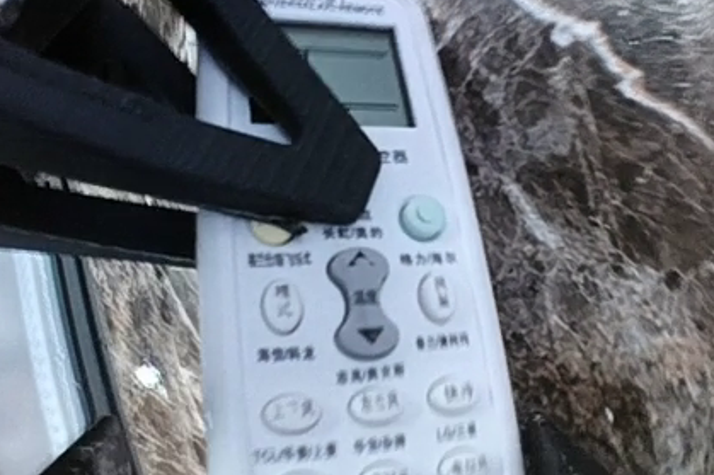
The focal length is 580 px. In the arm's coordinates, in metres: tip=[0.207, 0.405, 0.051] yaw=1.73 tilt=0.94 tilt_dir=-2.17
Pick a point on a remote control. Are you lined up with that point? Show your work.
Remote control: at (363, 441)
Going straight down, the gripper lands at: (321, 449)
Gap right in the image ≈ 0.017 m
Gap up in the image ≈ 0.007 m
Image right, in the arm's axes = (cos(yaw), sin(yaw)) = (cos(1.73), sin(1.73)) = (-0.159, 0.987)
Image up, in the arm's axes = (-sin(yaw), cos(yaw)) = (-0.987, -0.159)
Move = gap right × image right + gap up × image up = 0.017 × (-0.159, 0.987) + 0.007 × (-0.987, -0.159) = (-0.010, 0.016) m
New position = tip + move = (0.207, 0.405) + (-0.010, 0.016) = (0.197, 0.421) m
Length of the move = √((-0.010)² + 0.016²) = 0.019 m
Lined up (within 0.02 m)? 0.019 < 0.02, so yes
